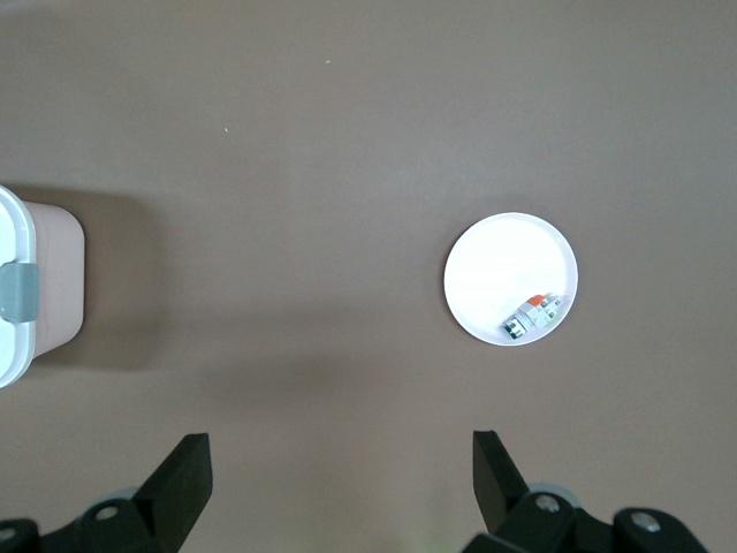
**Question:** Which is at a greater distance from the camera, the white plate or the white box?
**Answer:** The white plate.

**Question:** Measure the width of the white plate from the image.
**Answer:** About 18.5 centimetres.

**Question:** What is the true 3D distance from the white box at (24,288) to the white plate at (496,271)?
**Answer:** About 57.4 centimetres.

